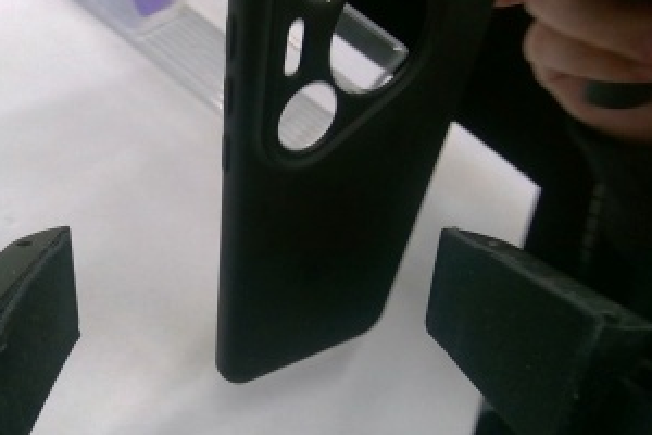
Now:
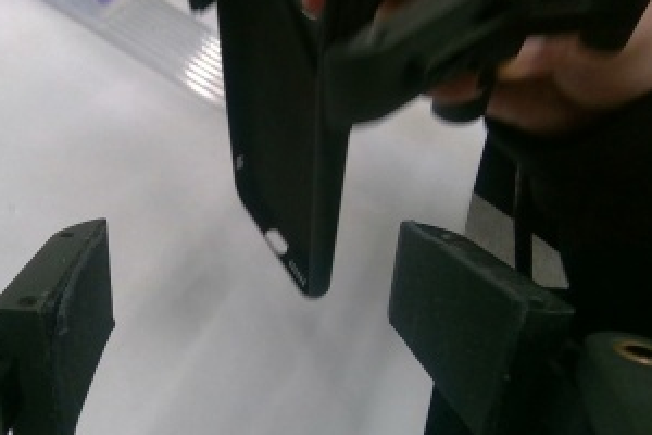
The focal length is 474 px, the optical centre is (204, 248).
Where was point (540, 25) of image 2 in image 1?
moved
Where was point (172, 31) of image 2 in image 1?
[211, 52]
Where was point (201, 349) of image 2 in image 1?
[198, 406]
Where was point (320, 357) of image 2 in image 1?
[335, 432]
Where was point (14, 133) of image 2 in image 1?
[26, 138]
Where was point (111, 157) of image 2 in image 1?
[128, 176]
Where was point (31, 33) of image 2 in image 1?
[63, 37]
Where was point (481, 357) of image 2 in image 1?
on the gripper
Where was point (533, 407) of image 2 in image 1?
on the gripper
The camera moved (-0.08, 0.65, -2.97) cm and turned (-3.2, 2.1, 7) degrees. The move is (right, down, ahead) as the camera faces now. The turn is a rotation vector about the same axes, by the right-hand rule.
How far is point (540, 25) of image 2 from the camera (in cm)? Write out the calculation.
Same point in image 1: it moved, so can't triangulate
Estimated depth ~ 11.5 cm
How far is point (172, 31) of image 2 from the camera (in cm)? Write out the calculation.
Same point in image 1: (211, 52)
Lens distortion: small
With the camera's turn undone = (211, 52) rotated by (3.2, -2.1, -7) degrees = (167, 22)
Parallax in y = 22 - 31 = -9 px, too small to triangulate
Estimated depth ~ 39.1 cm
